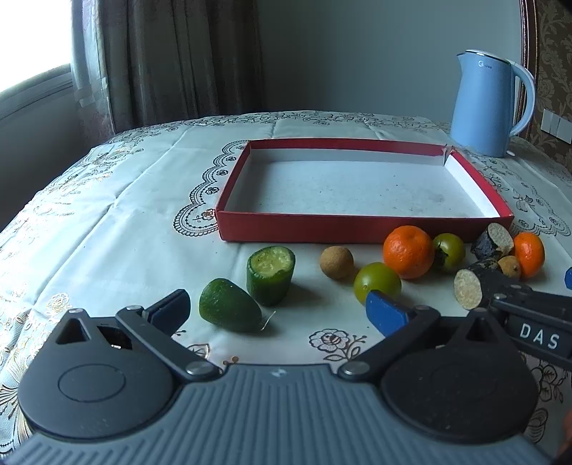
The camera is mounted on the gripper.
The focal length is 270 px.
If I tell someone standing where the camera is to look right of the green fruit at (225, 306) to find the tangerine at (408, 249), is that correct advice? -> yes
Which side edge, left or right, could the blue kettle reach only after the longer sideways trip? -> left
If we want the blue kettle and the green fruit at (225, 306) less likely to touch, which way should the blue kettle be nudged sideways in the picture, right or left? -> right
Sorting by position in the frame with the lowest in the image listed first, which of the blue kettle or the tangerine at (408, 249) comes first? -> the tangerine
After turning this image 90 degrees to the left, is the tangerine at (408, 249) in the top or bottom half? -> top
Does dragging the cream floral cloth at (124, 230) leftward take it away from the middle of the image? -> yes
